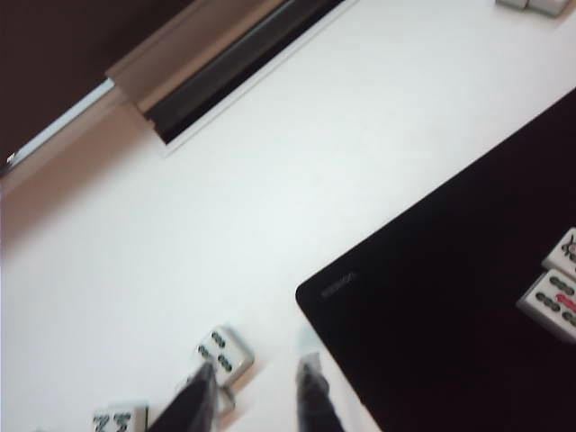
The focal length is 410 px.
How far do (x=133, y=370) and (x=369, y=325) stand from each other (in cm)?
23.5

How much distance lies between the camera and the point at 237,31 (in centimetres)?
54.7

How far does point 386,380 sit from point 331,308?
0.07 metres

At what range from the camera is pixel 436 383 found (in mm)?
328

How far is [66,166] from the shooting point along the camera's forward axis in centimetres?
53.5

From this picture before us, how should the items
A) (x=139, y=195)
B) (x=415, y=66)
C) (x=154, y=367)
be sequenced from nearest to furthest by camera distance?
1. (x=154, y=367)
2. (x=415, y=66)
3. (x=139, y=195)

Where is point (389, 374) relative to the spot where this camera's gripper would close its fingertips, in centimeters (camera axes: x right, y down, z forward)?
(8.7, 9.3, 24.4)

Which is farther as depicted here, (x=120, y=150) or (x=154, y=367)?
(x=120, y=150)

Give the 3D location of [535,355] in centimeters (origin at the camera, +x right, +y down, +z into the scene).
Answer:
(18.5, 10.6, 31.6)

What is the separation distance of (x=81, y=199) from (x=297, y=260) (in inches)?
11.53

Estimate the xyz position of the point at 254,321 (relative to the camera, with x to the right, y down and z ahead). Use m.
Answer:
(-0.040, 0.100, 0.390)

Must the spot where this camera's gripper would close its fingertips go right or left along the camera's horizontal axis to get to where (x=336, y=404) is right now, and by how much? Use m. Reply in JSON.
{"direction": "right", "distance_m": 0.043}

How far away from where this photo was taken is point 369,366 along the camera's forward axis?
34.6 cm

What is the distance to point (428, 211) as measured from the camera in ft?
1.25

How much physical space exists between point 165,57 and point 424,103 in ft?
1.06

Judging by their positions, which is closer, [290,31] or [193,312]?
[193,312]

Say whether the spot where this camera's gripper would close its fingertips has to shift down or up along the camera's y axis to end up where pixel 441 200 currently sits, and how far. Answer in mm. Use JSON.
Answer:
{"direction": "up", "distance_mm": 54}

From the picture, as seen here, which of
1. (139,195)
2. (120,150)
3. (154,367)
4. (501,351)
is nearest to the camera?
(501,351)

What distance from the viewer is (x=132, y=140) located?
0.52m

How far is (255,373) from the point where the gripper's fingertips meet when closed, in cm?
29.7

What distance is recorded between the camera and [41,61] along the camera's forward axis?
1.546ft

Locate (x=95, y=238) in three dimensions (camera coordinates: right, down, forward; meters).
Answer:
(-0.233, 0.025, 0.478)

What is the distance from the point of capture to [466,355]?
0.33 metres

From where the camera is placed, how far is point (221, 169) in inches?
18.44

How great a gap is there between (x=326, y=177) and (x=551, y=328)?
0.24 m

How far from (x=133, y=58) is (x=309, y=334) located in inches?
15.26

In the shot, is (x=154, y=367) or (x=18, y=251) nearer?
(x=154, y=367)
